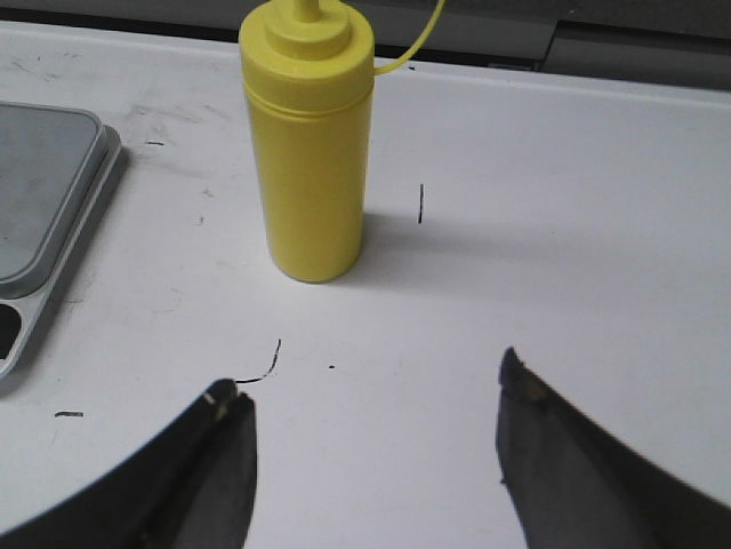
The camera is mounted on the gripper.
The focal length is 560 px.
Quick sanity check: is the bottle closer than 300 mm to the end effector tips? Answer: yes
